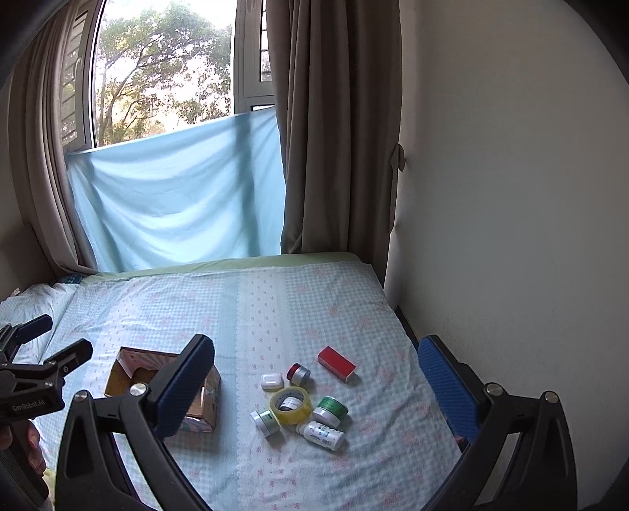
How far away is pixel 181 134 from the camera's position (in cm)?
85.8

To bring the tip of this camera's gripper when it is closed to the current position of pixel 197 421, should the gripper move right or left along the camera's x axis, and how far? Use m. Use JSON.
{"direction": "left", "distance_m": 0.266}

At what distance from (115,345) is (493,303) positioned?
1.215m

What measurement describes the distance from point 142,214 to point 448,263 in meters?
1.414

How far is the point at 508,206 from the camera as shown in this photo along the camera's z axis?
423mm

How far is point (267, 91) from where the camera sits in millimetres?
837

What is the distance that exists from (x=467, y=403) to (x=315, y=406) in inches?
21.93

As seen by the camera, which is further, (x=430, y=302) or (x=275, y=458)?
(x=430, y=302)

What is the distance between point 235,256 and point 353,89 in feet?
3.327

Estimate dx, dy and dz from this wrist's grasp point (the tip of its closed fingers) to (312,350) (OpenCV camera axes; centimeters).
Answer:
(-1.0, 19.9, 54.7)

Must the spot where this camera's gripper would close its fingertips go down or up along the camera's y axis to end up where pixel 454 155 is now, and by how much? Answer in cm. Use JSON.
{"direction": "up", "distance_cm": 37.9}

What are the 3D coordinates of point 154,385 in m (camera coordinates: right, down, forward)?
(-0.059, 0.043, 0.067)

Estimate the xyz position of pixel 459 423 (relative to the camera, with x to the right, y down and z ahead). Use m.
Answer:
(0.056, 0.060, 0.067)

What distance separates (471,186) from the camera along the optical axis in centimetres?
54.0

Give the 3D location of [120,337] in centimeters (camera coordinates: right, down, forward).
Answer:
(-72.3, 25.3, 64.6)

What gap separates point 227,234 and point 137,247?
0.579 meters

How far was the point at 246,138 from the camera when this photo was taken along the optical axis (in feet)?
3.088

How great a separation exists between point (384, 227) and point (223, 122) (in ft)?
2.845

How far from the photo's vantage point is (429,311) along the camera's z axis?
81.9 centimetres

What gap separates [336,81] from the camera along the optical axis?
26.47 inches

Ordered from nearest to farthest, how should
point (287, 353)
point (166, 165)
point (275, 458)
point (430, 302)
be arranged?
point (275, 458) < point (287, 353) < point (430, 302) < point (166, 165)

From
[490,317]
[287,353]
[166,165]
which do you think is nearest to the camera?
[490,317]

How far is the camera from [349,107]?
2.439 feet

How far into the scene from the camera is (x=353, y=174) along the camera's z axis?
928 millimetres

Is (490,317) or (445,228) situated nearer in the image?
(490,317)

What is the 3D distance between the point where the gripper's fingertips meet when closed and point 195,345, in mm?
65

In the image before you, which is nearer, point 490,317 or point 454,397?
point 454,397
